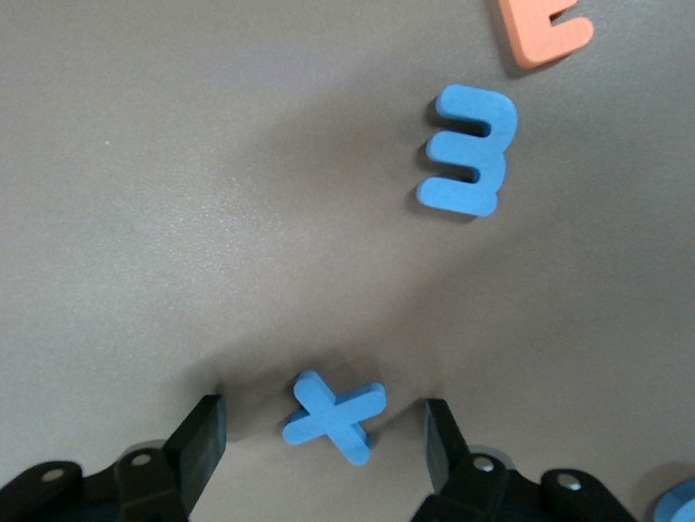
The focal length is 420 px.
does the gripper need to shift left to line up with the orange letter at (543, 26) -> no
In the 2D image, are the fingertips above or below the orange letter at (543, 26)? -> below
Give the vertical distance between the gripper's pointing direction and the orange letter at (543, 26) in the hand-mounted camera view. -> up: 13.5 cm
